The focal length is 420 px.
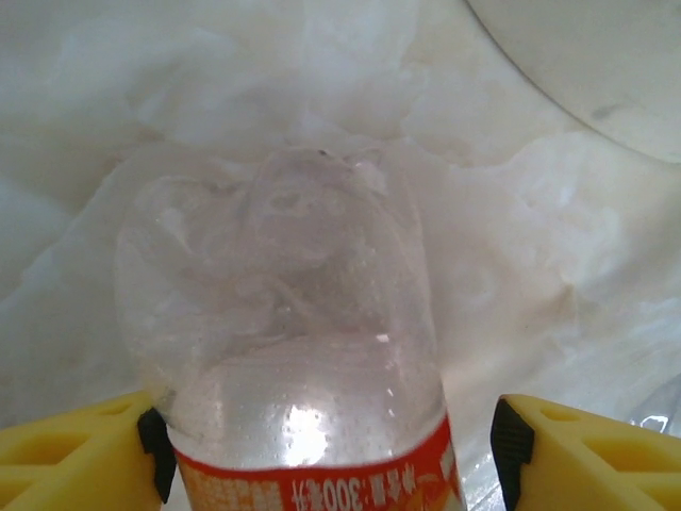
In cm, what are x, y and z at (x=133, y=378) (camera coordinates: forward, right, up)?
(11.4, -5.5, -3.3)

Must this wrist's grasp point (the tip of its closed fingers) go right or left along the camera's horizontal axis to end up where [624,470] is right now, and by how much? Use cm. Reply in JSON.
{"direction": "right", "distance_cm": 4.9}

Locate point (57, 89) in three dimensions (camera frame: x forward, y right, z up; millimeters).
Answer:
(112, -75, 46)

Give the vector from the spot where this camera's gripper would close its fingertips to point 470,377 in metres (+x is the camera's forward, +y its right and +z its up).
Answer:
(0.029, 0.040, -0.001)

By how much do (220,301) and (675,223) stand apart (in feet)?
0.46

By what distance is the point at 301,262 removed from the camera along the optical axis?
3.31 inches

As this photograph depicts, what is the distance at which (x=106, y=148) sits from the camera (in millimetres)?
113

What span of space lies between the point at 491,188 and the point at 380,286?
0.206 ft

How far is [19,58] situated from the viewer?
11.1 cm

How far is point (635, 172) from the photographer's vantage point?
0.421 feet

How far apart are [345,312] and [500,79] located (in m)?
0.09

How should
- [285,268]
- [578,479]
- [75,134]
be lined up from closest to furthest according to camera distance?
[578,479] < [285,268] < [75,134]

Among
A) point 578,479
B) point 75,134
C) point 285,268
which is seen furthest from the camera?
point 75,134

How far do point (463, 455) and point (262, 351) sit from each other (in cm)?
8.0

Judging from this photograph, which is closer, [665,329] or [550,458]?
[550,458]

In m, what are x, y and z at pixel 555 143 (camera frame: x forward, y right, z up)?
(0.126, 0.067, 0.035)

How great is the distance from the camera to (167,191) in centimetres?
11.3

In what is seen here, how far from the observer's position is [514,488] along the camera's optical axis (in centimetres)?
8.4

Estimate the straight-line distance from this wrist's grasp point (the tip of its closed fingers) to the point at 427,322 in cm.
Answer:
3.9

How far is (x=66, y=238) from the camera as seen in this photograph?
11.2cm

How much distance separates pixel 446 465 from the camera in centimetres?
7.1

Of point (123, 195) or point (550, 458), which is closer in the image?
point (550, 458)

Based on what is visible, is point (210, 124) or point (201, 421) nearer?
point (201, 421)

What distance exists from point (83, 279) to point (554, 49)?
140 millimetres

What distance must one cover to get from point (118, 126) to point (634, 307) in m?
0.16

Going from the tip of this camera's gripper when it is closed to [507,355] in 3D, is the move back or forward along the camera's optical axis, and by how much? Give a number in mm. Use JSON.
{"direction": "forward", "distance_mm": 30}

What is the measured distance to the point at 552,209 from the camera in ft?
0.41
